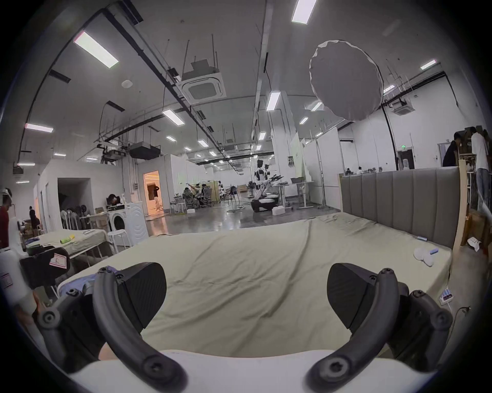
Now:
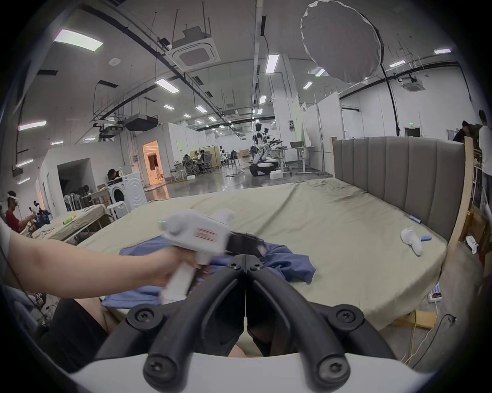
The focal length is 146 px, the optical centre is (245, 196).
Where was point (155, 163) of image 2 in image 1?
[154, 193]
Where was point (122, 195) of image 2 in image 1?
[123, 223]
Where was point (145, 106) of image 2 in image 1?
[149, 135]
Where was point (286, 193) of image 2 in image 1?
[304, 231]
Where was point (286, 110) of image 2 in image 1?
[285, 146]
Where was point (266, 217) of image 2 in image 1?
[295, 255]
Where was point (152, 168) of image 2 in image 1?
[151, 198]
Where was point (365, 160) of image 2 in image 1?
[374, 193]
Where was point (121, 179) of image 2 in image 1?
[123, 206]
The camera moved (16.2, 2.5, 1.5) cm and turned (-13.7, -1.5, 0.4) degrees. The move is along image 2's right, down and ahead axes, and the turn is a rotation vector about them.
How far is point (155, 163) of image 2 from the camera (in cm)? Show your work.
In image 1: (154, 193)
Lens distortion: too large to triangulate
Estimated depth ≈ 711.3 cm
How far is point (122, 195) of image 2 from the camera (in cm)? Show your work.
In image 1: (123, 223)
Lens distortion: too large to triangulate
Estimated depth ≈ 224.1 cm
